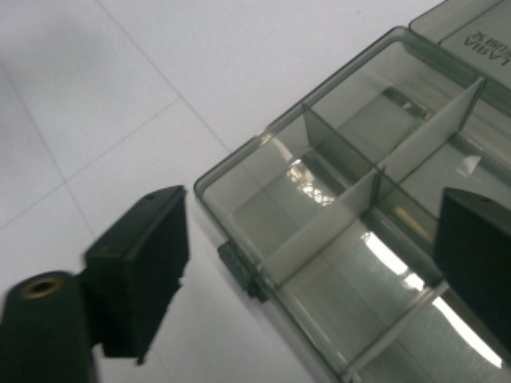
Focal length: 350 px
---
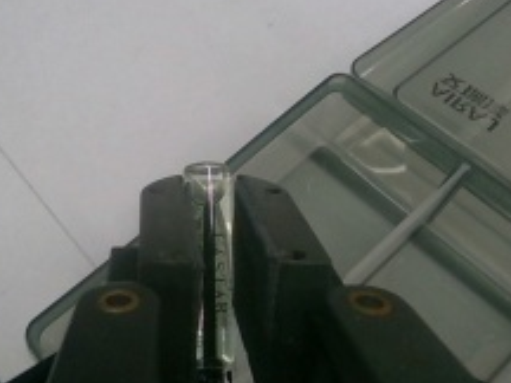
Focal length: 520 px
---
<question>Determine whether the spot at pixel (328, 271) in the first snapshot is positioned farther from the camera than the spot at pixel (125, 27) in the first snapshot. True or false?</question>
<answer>false</answer>
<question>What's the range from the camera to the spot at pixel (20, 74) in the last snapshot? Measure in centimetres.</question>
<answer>22.5</answer>
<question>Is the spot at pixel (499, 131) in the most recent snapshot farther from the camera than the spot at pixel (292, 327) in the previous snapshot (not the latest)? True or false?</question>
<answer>true</answer>
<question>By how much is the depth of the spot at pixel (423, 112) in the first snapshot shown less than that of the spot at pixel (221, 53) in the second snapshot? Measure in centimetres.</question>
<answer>4.5</answer>
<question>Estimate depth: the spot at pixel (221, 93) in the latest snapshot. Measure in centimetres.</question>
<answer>22.2</answer>
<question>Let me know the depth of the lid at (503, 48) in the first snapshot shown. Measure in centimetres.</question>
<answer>17.5</answer>
